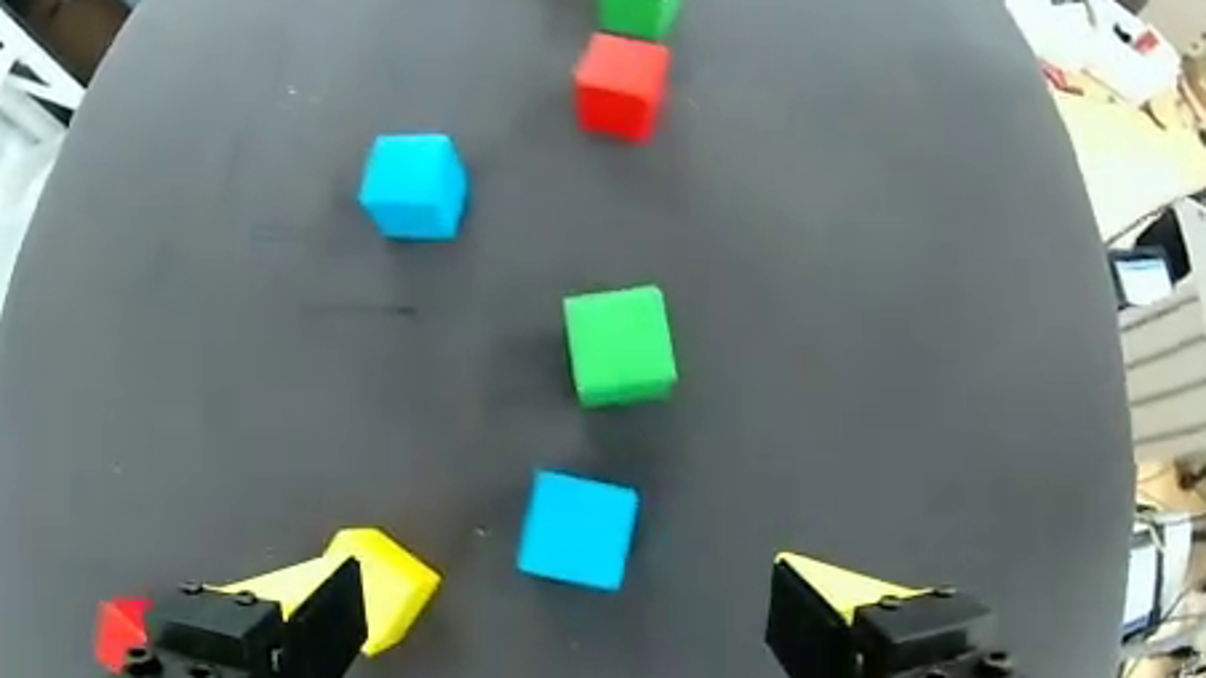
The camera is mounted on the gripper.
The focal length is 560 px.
### If the camera pans right, does the red cube @ column 124, row 633 leave the frame later or earlier than whatever is at the centre right now?
earlier

### If I drag the blue cube @ column 580, row 529 straight away from the red cube @ column 124, row 633, which way does it move in the image, right or left?
right

### Sweeping the yellow cube @ column 382, row 585 closer to the blue cube @ column 580, row 529: fingers go on which side of the yellow cube @ column 382, row 585, right or left, in the camera view?
left

